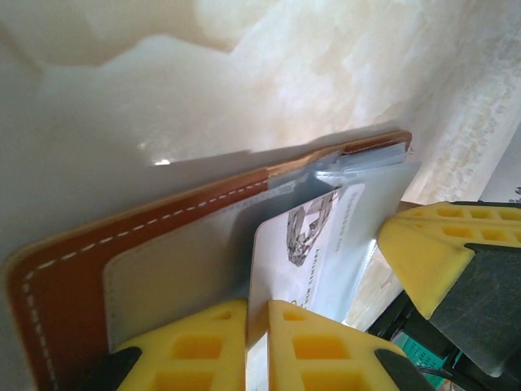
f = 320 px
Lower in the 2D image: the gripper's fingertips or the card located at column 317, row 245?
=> the gripper's fingertips
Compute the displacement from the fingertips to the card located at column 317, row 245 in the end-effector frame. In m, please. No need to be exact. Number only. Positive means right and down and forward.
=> (+0.02, -0.01, +0.02)
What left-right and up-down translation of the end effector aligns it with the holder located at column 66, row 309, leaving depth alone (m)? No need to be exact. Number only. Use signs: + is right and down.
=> (-0.04, -0.03)
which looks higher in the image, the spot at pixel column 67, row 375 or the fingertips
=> the fingertips
